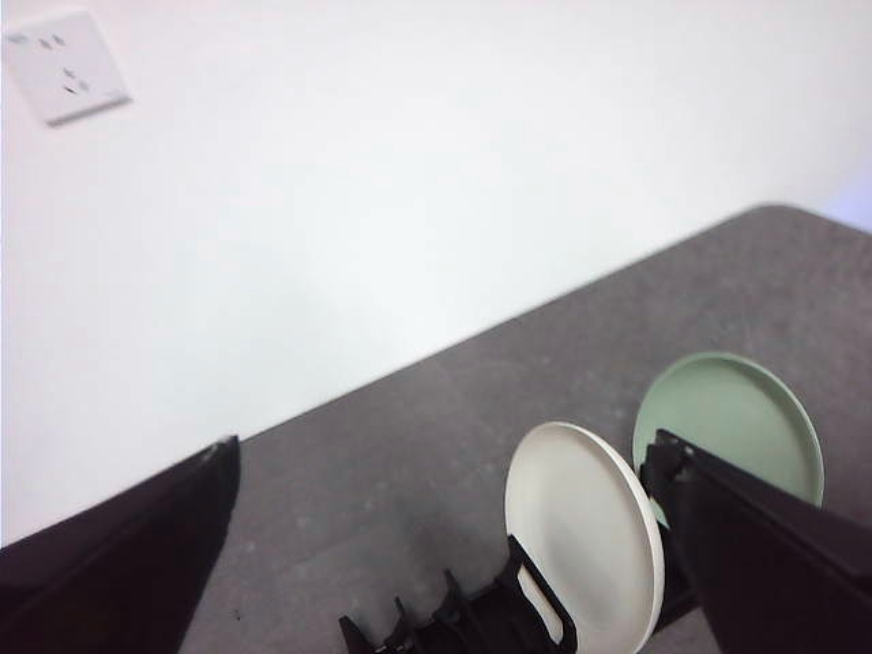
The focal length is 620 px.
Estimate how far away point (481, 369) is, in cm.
93.2
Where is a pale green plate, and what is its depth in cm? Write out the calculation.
Pixel: (718, 401)
Endpoints: (641, 405), (814, 436)
Apparent span = √((814 - 641)² + (436 - 405)²) = 176 px
Real span ≈ 16.0 cm
Distance from the camera = focal length × real span / apparent span = 620 × 16.0 / 176 = 56.4 cm
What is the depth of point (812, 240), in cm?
102.3
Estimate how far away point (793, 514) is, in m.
0.093
